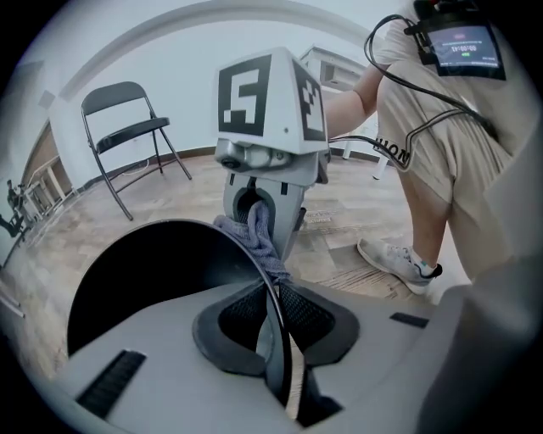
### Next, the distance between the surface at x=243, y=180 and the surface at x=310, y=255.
327 mm

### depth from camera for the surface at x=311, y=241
420 mm, roughly.

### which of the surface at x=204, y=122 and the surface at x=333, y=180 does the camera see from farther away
The surface at x=204, y=122 is more distant.

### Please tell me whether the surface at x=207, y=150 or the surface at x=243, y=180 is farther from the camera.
The farther one is the surface at x=207, y=150.

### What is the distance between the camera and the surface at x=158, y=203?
Roughly 552 mm.

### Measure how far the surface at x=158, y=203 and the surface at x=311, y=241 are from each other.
~779 mm

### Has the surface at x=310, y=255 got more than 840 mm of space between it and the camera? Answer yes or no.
No

